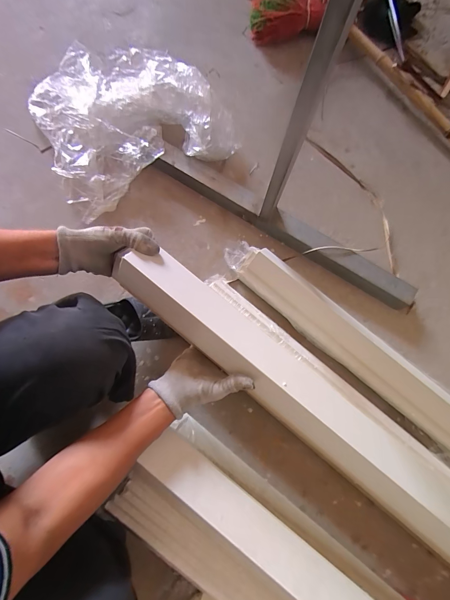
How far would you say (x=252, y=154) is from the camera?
80.1 centimetres

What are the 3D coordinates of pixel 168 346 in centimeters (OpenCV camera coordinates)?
(-13.1, 10.7, 67.2)

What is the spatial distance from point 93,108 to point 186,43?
395mm

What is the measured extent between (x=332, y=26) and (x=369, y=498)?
0.766 meters

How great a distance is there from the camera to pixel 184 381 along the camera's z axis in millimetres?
407

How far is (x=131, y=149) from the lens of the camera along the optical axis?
2.300ft

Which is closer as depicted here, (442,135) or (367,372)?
(367,372)

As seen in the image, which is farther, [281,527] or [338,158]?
[338,158]

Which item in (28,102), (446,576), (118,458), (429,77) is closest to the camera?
(118,458)

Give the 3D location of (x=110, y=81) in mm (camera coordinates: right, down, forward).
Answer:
(-293, -558, 736)

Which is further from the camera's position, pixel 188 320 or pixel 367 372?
pixel 367 372

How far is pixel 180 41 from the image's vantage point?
86.1cm

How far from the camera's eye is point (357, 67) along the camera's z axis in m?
0.834

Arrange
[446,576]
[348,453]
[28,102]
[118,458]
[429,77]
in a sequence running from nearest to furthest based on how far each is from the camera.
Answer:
1. [118,458]
2. [348,453]
3. [446,576]
4. [28,102]
5. [429,77]

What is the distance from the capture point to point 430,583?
1.875 ft

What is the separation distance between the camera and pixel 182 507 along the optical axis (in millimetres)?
429

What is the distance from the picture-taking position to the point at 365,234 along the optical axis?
736 mm

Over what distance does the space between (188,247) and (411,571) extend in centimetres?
84.2

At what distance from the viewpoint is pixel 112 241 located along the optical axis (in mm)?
389

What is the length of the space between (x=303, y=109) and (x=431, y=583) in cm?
89.9

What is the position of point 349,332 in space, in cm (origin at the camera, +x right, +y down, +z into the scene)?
(25.6, 6.7, 59.2)

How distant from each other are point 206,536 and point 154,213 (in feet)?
2.232

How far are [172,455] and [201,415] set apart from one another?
230 mm
